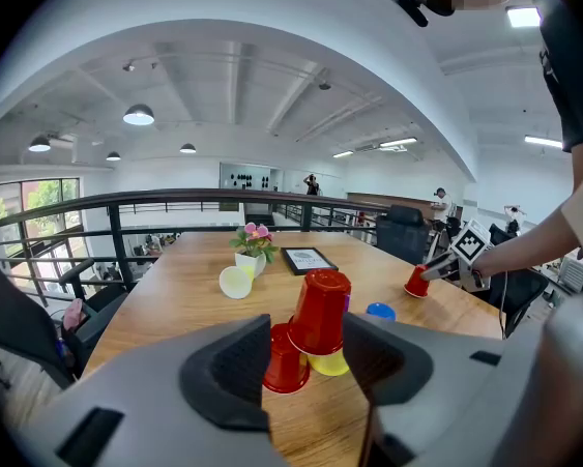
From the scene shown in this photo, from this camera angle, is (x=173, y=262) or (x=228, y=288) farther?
(x=173, y=262)

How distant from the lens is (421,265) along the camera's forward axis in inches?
14.18

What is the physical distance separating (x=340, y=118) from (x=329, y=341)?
469.3 cm

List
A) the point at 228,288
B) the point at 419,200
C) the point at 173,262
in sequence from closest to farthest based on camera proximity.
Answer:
the point at 228,288 < the point at 173,262 < the point at 419,200

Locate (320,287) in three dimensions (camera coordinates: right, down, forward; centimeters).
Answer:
(2.7, 5.0, 13.9)

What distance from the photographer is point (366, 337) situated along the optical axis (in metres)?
0.06

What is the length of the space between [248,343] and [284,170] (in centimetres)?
613.9

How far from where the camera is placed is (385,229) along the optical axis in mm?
1248

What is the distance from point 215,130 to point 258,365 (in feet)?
19.95

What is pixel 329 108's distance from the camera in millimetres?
3306

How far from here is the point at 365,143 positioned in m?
4.40

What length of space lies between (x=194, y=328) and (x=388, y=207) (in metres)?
1.56

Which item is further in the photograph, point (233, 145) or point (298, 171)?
point (298, 171)

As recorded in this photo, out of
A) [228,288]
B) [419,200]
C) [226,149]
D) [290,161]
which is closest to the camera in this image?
[228,288]

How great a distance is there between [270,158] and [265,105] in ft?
6.76

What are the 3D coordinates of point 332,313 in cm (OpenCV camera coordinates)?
(3.9, 7.7, 13.7)

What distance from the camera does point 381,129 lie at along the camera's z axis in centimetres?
353.4

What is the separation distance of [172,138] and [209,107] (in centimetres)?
166.4

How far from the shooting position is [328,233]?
3.359 feet

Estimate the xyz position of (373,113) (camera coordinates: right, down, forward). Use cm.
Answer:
(192.6, -295.5, 297.5)

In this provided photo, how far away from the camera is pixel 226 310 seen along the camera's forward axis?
28.8 cm

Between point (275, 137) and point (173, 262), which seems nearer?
point (173, 262)

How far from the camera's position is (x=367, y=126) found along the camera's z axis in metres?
3.62
